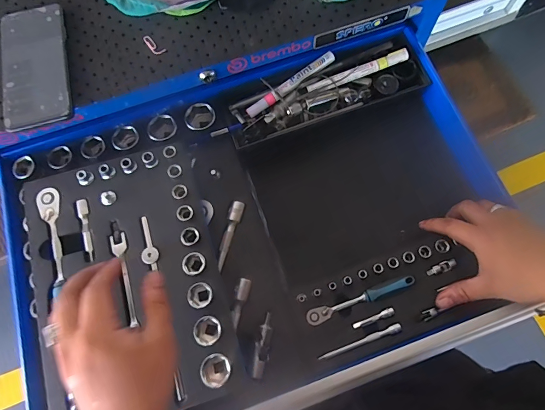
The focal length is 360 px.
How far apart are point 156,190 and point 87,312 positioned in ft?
0.565

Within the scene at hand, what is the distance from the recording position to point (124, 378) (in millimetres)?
276

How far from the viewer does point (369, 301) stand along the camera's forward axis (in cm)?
41.2

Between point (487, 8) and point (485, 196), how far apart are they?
4.797ft

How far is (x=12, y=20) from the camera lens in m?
0.446

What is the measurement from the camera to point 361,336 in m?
0.404

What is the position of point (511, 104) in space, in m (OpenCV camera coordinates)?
(0.958, -0.400, 1.386)

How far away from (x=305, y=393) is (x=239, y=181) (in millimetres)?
265

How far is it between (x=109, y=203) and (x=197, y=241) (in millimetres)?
116

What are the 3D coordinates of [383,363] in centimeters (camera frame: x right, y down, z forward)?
(12.5, 17.7, 40.0)

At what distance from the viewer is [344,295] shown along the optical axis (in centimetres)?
41.6

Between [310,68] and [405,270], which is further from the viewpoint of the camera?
[310,68]

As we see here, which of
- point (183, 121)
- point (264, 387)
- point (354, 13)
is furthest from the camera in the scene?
point (183, 121)

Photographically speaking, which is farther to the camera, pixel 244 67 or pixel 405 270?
pixel 244 67

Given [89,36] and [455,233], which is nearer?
[455,233]

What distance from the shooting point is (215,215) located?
0.458 meters

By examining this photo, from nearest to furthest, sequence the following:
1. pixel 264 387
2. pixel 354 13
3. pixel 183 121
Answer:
1. pixel 264 387
2. pixel 354 13
3. pixel 183 121

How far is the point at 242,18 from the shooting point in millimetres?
438

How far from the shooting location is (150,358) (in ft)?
0.960

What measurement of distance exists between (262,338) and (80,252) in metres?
0.227

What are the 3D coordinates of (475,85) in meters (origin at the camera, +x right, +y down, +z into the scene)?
(0.871, -0.512, 1.487)

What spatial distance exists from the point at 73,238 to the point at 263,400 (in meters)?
0.278

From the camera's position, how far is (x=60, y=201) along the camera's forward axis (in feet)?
1.386
